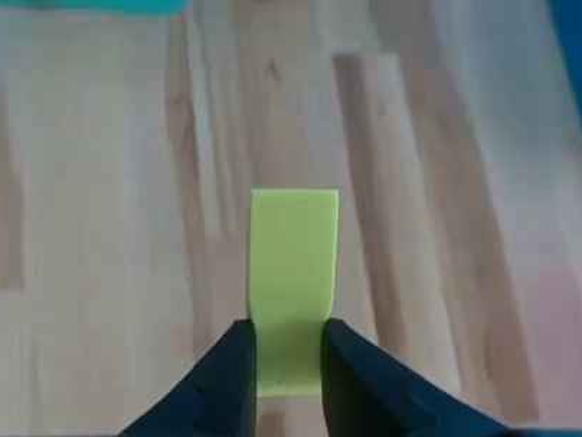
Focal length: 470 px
Q: Need to know how long the small yellow eraser block at pixel [293, 290] is before moving on. Use centimetres.
A: Maybe 4.3 centimetres.
Q: Does the small yellow eraser block at pixel [293, 290] have a width larger than 3.3 centimetres? Yes or no?
A: No.
Q: What's the z-distance of the small yellow eraser block at pixel [293, 290] from the camera? Use centimetres.
A: It's about 9.5 centimetres away.
